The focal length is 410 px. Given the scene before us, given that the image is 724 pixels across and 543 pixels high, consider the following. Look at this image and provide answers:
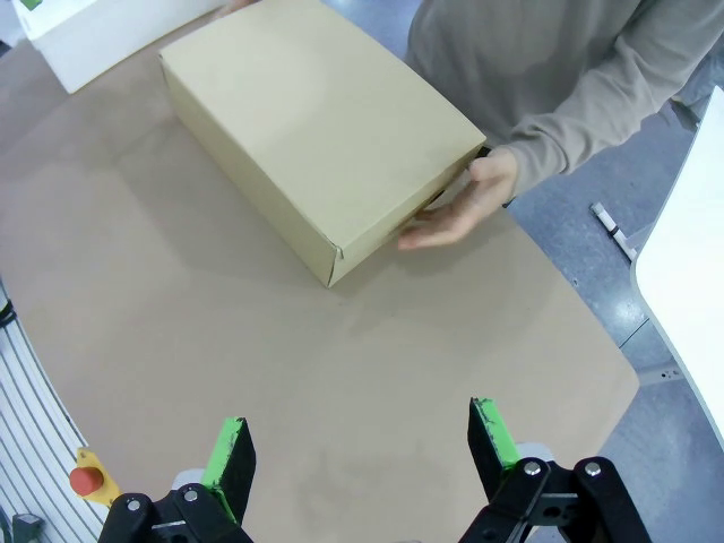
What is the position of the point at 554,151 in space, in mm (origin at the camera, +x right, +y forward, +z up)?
(211, 398, 142)

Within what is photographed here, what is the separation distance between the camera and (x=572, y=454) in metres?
0.449

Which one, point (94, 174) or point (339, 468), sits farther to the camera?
point (94, 174)

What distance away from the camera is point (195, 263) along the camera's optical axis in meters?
0.452

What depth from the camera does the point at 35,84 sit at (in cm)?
49.3

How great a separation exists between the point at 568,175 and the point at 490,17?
1.501m

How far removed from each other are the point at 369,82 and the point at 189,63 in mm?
206

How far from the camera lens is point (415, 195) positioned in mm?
386

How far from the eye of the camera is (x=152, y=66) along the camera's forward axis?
1.728ft

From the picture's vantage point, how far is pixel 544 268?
51.8 cm

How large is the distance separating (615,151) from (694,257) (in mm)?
1620

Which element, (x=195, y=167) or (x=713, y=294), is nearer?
(x=195, y=167)

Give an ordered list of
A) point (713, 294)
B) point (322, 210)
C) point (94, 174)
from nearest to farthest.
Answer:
point (322, 210), point (94, 174), point (713, 294)

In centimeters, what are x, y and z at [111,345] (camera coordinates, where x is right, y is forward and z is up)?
(-28.8, 40.9, -7.4)

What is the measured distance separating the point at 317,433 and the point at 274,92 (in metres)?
0.365

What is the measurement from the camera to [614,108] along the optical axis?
14.97 inches

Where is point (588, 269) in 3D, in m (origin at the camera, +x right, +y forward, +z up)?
(0.985, 1.590, 0.050)

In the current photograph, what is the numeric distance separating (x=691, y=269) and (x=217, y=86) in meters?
0.803

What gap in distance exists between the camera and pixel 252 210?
1.575ft

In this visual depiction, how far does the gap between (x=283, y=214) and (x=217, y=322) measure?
0.144 meters

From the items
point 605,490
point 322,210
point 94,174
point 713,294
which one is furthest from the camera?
point 713,294

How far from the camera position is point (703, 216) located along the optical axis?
627 mm
